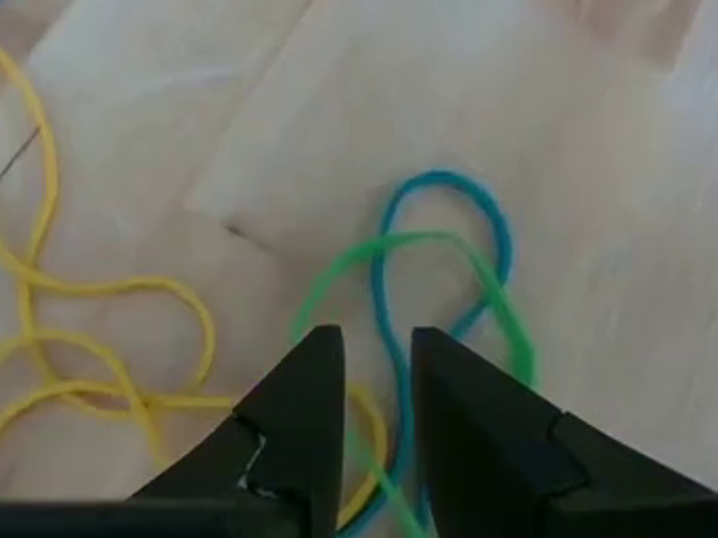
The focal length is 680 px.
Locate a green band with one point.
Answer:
(467, 294)

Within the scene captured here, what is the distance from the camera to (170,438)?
0.13 m

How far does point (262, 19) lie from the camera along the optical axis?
15.6 centimetres

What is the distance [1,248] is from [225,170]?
1.87 inches

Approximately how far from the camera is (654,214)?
0.535 ft

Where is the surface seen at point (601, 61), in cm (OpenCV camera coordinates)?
(6.1, -5.2, 17.2)

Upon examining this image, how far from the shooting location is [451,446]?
0.09 metres

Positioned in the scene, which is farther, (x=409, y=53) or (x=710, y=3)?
(x=710, y=3)

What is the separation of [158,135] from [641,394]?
11.9cm

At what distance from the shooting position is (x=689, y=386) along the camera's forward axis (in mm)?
154

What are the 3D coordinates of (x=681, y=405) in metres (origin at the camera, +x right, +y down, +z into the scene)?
(0.070, 0.029, 0.152)

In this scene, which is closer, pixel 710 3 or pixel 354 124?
pixel 354 124

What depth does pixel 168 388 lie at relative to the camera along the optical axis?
13.2cm

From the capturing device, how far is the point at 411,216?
0.495 ft

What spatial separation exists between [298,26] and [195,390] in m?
0.09

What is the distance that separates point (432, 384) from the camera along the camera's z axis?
0.314 ft

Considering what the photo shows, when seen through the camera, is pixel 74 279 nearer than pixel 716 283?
Yes

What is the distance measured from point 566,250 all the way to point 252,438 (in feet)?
0.35
